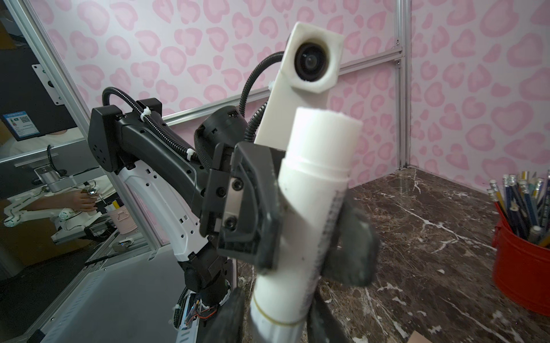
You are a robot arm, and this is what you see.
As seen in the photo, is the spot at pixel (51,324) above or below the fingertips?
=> below
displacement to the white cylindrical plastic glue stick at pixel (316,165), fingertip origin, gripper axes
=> 0.6 in to the right, 2.4 in up, 0.2 in back
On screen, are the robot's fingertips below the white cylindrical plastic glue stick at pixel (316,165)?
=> yes
